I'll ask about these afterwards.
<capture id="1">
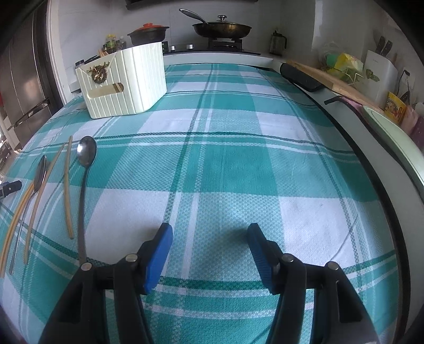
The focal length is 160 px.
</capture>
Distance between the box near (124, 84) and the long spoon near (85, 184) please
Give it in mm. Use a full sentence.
The segment joining the box near (124, 84) and the long spoon near (85, 184) has a length of 173 mm.
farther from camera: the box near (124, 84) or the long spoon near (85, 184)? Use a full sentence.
Comparing the long spoon near (85, 184) and the box near (124, 84), the more distant object is the box.
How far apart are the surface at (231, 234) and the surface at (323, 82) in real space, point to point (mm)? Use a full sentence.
Measured point to point, the surface at (231, 234) and the surface at (323, 82) are 373 mm apart.
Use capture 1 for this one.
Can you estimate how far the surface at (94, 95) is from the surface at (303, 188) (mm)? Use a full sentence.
From the surface at (303, 188) to the surface at (94, 95) it is 366 mm.
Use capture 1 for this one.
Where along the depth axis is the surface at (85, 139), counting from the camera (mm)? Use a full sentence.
The depth of the surface at (85, 139) is 170 mm.
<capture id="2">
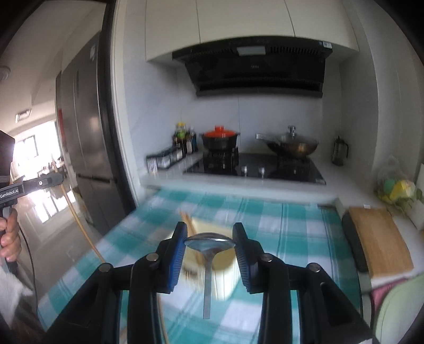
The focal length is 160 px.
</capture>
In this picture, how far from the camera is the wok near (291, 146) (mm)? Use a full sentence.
In this image, the depth of the wok near (291, 146) is roughly 697 mm.
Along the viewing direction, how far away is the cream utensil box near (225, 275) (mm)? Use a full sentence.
The cream utensil box near (225, 275) lies at roughly 263 mm from the camera.
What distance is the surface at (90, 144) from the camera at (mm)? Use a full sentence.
Relative to the camera, the surface at (90, 144) sits at a depth of 901 mm.
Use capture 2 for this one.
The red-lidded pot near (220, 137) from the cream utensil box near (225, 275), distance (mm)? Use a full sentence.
distance from the red-lidded pot near (220, 137) to the cream utensil box near (225, 275) is roughly 738 mm
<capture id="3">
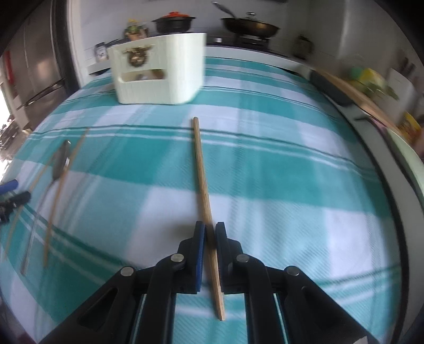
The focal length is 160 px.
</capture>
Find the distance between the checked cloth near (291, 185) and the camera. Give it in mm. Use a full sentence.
The distance from the camera to the checked cloth near (291, 185) is 155 mm.
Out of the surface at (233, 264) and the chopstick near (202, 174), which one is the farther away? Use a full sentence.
Of the surface at (233, 264) and the chopstick near (202, 174), the one farther from the camera is the chopstick near (202, 174).
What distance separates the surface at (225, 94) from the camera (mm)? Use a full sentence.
From the viewpoint of this photo, the surface at (225, 94) is 279 mm away.
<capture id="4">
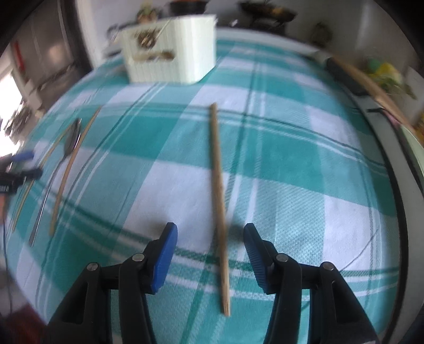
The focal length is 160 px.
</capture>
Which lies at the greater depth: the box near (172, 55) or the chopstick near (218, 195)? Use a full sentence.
Depth comparison of the box near (172, 55) and the chopstick near (218, 195): the farther is the box.
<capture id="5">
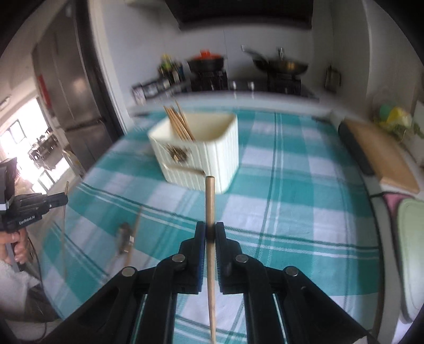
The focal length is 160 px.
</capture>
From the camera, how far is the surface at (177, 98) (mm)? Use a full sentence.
From where the picture was taken, the surface at (177, 98) is about 707 mm away.
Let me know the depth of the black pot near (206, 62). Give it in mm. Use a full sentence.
The camera sees the black pot near (206, 62) at a depth of 703 mm.
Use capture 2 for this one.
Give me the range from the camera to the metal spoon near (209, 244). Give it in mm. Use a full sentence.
The camera is separated from the metal spoon near (209, 244) by 107 mm.
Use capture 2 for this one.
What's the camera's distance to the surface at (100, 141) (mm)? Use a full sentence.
The camera is separated from the surface at (100, 141) by 828 mm.
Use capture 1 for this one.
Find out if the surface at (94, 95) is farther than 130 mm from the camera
yes
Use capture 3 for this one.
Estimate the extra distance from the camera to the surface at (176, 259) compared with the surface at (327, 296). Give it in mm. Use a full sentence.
With the surface at (327, 296) set to zero depth, the surface at (176, 259) sits at 31 mm.
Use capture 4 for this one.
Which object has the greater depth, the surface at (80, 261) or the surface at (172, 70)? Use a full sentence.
Between the surface at (80, 261) and the surface at (172, 70), the one lying at greater depth is the surface at (172, 70).
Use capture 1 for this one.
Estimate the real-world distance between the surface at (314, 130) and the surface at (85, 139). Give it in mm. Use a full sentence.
A straight line from the surface at (314, 130) to the surface at (85, 139) would be 352 mm long.
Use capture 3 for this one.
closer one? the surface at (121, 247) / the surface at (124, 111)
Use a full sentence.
Comparing the surface at (121, 247) and the surface at (124, 111), the smaller distance from the camera belongs to the surface at (121, 247).
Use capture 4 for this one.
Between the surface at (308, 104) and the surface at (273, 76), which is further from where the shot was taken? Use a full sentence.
Of the surface at (273, 76) and the surface at (308, 104), the camera is farther from the surface at (273, 76).
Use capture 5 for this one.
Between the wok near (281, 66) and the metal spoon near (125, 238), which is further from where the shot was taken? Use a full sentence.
Depth comparison of the metal spoon near (125, 238) and the wok near (281, 66): the farther is the wok.
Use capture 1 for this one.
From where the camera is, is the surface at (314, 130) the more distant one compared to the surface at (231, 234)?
yes
